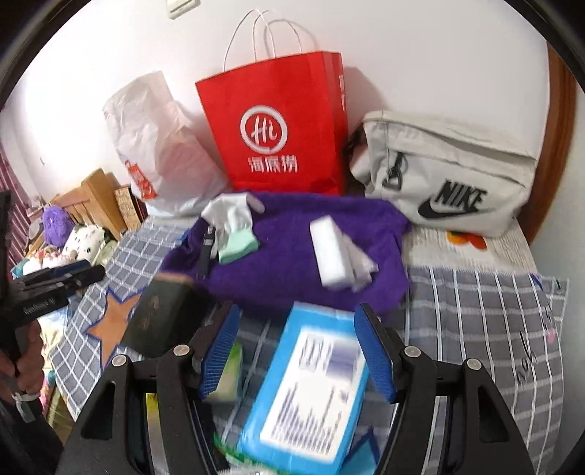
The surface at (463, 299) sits 24 centimetres from the camera.
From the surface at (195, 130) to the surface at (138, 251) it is 32 centimetres.
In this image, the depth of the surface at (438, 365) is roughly 7 centimetres.
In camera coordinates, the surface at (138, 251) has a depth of 41 centimetres.
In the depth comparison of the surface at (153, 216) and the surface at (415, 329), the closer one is the surface at (415, 329).
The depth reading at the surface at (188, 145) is 38 centimetres.
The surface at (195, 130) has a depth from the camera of 47 centimetres.
